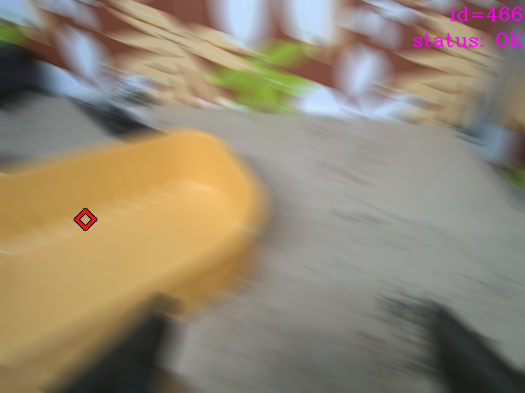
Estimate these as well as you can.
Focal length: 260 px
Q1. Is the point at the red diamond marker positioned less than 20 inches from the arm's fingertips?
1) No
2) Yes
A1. 2) Yes

